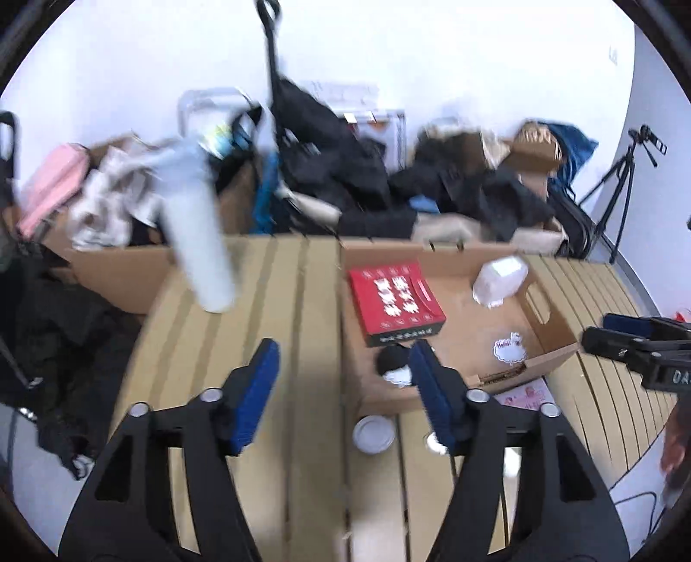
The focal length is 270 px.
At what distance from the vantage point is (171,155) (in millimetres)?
194

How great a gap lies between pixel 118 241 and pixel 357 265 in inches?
20.97

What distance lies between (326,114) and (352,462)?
72.7 cm

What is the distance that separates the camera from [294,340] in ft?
1.060

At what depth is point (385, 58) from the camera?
25.11 inches

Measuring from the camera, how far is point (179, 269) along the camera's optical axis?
0.392 meters

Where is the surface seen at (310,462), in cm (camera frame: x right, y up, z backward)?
(-3.3, -18.7, -21.9)

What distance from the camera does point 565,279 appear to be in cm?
44.7

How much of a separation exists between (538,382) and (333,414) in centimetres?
27.6

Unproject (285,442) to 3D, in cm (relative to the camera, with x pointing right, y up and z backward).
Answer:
(-5.9, -17.2, -23.2)

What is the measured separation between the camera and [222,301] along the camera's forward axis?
335 mm

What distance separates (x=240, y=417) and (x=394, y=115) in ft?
2.818

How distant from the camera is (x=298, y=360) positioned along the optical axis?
11.97 inches

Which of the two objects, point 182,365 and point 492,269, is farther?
point 492,269

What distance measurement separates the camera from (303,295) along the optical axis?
0.376 metres

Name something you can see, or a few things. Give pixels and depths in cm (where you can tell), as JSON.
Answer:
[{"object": "tall white bottle", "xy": [197, 229], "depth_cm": 25.2}, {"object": "pink bag", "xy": [52, 186]}, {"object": "tripod", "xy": [622, 182]}, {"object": "round lid", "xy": [374, 435], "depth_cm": 23.2}, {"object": "clear plastic container", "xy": [501, 279]}, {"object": "white sticker", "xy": [510, 350], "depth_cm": 31.7}]

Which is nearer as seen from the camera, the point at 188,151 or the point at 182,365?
the point at 188,151

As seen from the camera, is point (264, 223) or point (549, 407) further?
point (264, 223)
